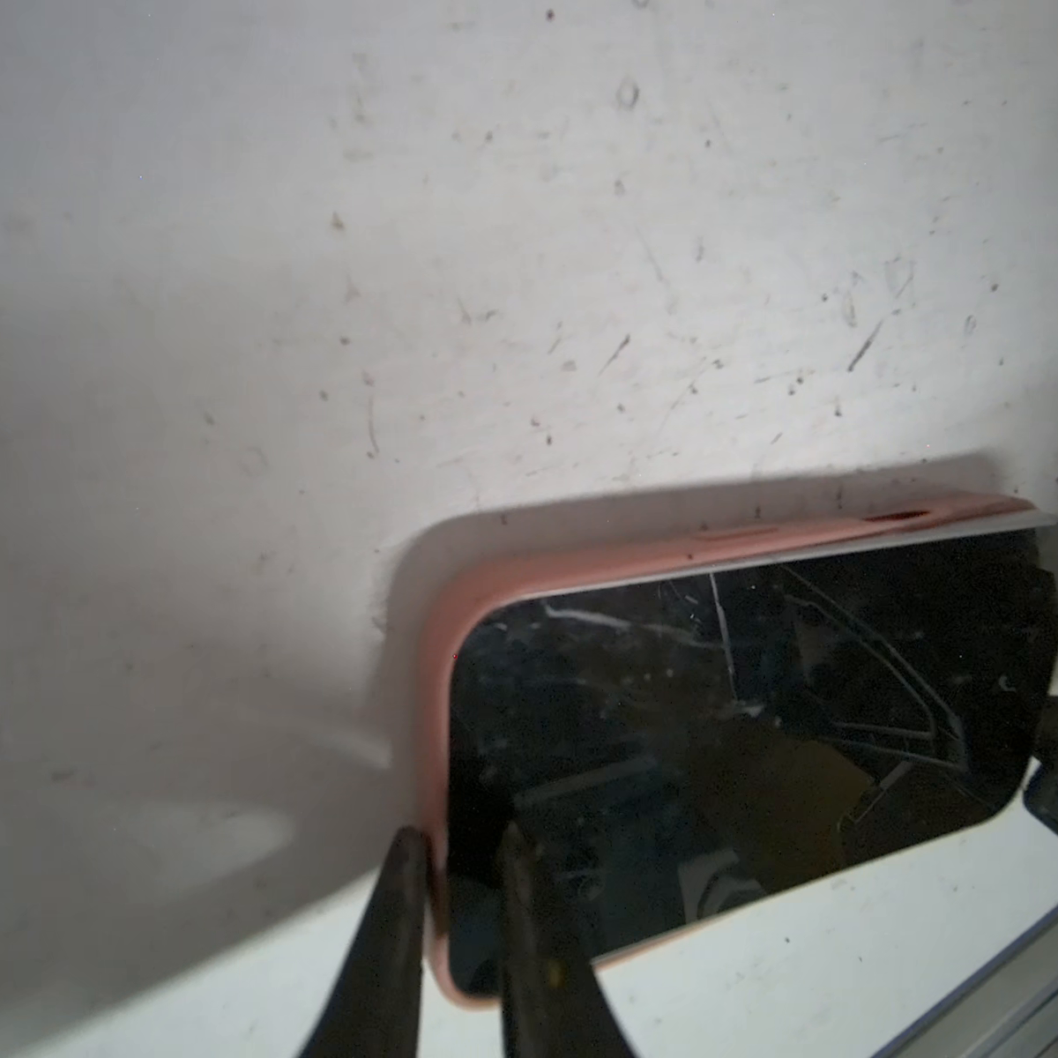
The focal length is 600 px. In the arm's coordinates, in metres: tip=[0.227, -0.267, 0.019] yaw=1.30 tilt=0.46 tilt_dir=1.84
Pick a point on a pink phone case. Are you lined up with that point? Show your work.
Pink phone case: at (496, 582)
Spot straight below the gripper: (455, 860)
Gap right in the picture ≈ 0.007 m
Gap up in the picture ≈ 0.042 m
Picture right, in the arm's axes = (cos(yaw), sin(yaw)) = (cos(1.30), sin(1.30)) = (0.267, 0.964)
Picture up, in the arm's axes = (-sin(yaw), cos(yaw)) = (-0.964, 0.267)
Move = gap right * picture right + gap up * picture up = 0.007 * (0.267, 0.964) + 0.042 * (-0.964, 0.267) = (-0.039, 0.018) m
Target = tip + move = (0.227, -0.267) + (-0.039, 0.018) = (0.188, -0.249) m
Length of the move = sqrt((-0.039)^2 + 0.018^2) = 0.043 m
Lined up (within 0.02 m)? 0.043 >= 0.02, so no
